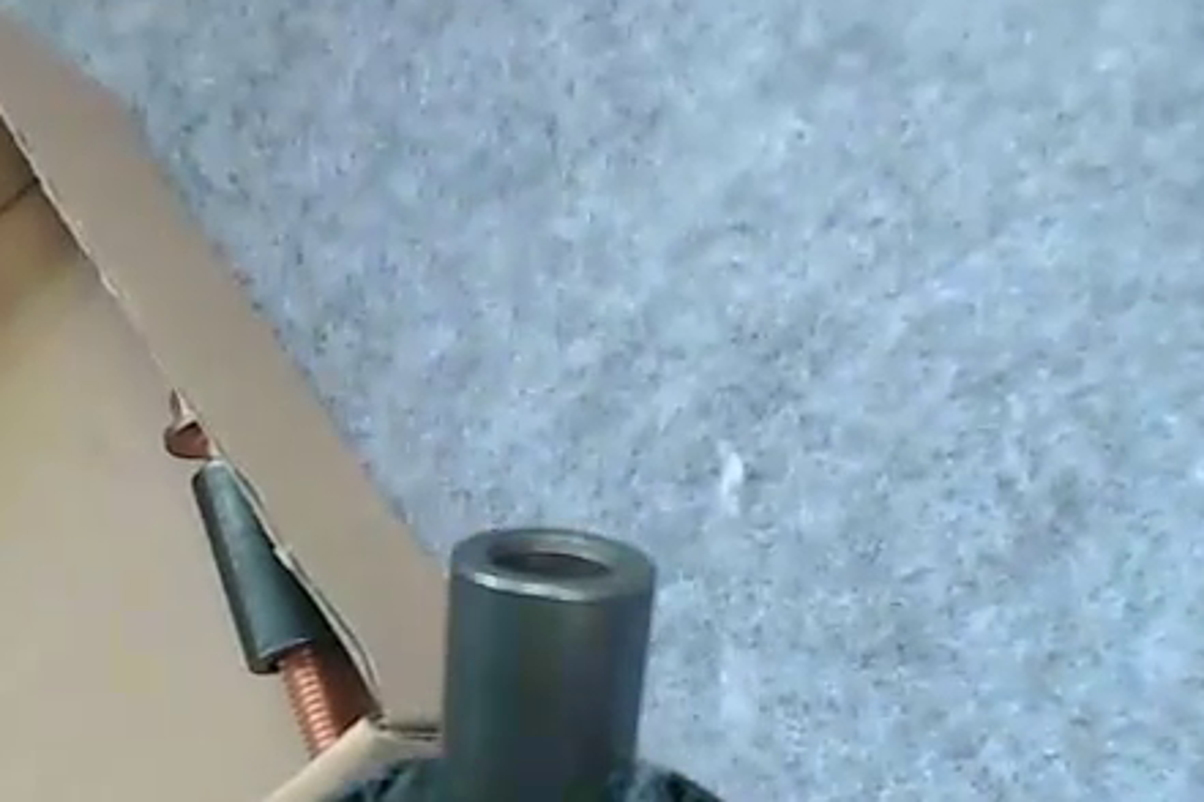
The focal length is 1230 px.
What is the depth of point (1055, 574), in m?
0.172
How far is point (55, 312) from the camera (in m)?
0.229
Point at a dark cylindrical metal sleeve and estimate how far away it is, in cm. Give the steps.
Location: (547, 604)
Edges: (442, 731), (633, 744)
Size in the image = sqrt((633 - 442)**2 + (744 - 731)**2) = 191 px
Physical size ~ 1.7 cm
Distance from the camera = focal length * physical size / size in the image = 1230 * 1.7 / 191 = 10.9 cm
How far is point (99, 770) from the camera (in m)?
0.217
